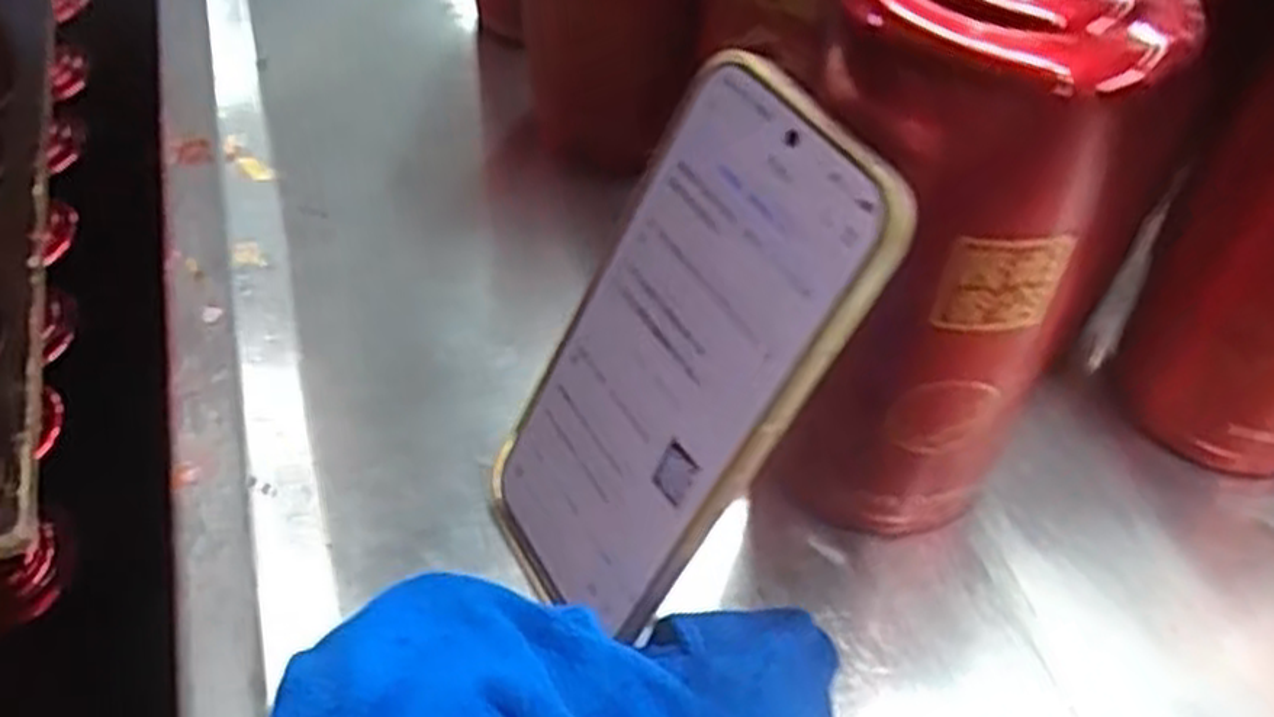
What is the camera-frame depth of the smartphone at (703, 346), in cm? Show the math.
Edge pixels: (820, 108), (545, 602)
True size across the line of sight ≈ 15.3 cm
Size in the image = √((820 - 545)² + (602 - 108)²) = 565 px
Focal length ≈ 1070 px
Depth = focal length · true size / size in the image = 1070 · 15.3 / 565 = 29.0 cm
